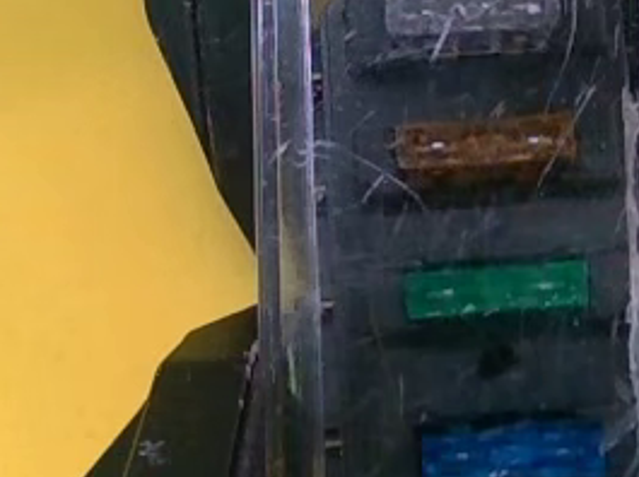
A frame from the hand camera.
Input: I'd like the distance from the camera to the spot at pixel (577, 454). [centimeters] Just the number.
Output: 8.6
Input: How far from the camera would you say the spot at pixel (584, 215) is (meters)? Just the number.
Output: 0.090
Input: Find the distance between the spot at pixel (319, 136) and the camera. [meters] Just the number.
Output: 0.094
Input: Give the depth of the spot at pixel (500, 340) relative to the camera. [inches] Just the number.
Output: 3.5
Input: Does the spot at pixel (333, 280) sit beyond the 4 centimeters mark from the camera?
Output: Yes.
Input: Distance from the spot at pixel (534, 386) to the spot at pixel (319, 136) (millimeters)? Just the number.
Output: 32
